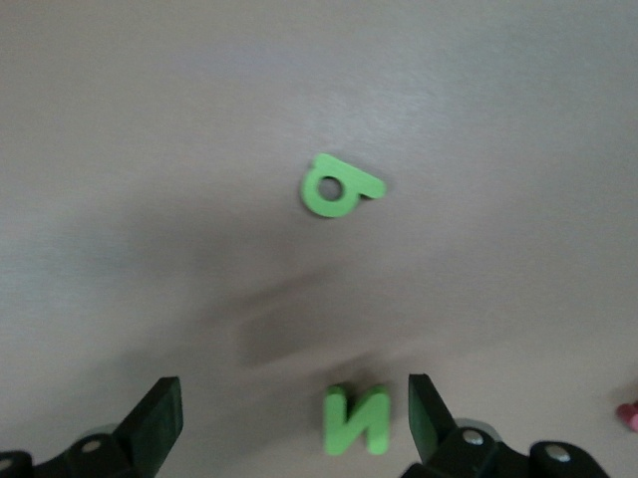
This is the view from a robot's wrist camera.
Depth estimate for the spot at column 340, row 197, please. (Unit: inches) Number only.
6.6

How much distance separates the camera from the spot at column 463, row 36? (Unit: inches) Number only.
6.3

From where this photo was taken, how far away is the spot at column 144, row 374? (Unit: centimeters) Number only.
17.7

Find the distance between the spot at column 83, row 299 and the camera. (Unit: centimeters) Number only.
17.0

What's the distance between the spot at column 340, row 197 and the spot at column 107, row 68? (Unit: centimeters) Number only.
10.9

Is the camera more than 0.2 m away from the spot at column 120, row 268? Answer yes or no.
no

